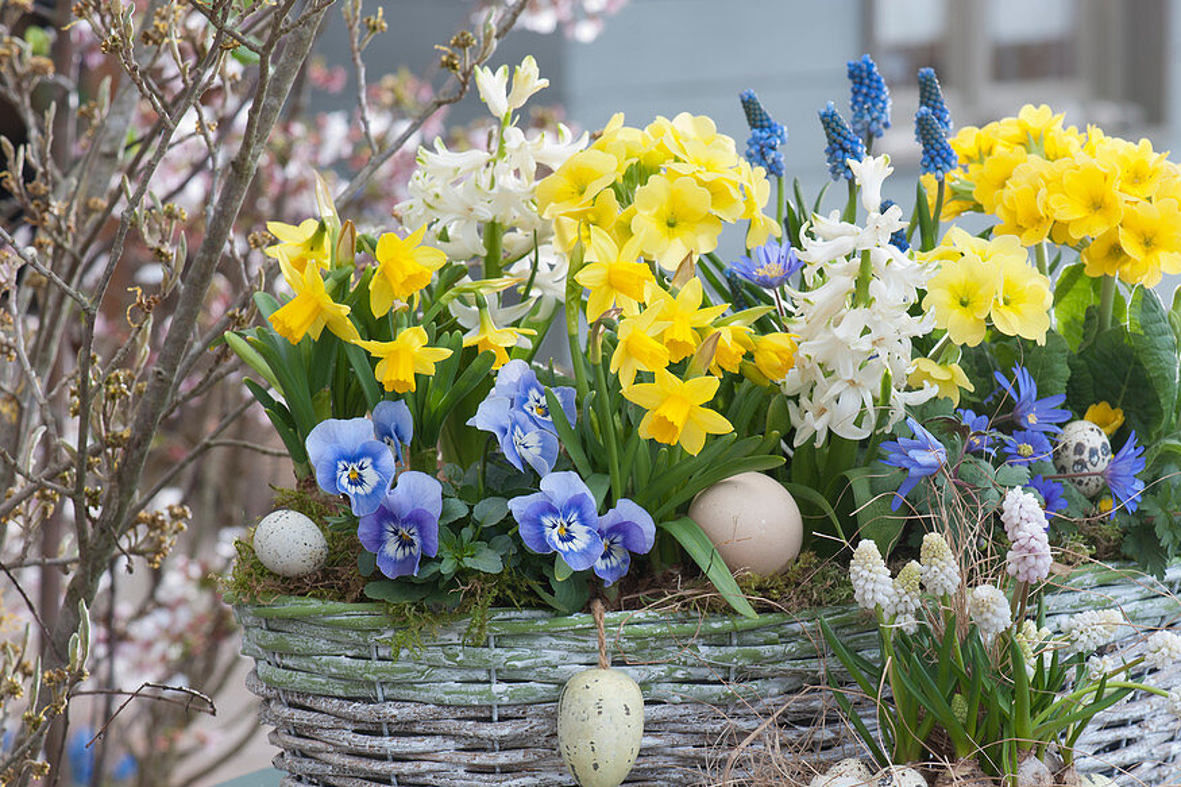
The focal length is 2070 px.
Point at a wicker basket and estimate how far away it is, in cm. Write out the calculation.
Position in the image: (490, 730)
Edges: (277, 756), (873, 640)
Apparent span = √((873 - 277)² + (756 - 640)²) = 607 px
True span ≈ 28.9 cm
Distance from the camera = focal length × true span / apparent span = 2070 × 28.9 / 607 = 98.6 cm
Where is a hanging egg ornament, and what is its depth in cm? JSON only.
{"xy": [599, 726], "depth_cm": 94.0}
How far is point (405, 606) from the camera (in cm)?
96.1
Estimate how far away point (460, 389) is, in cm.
101.4
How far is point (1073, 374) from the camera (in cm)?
113.1
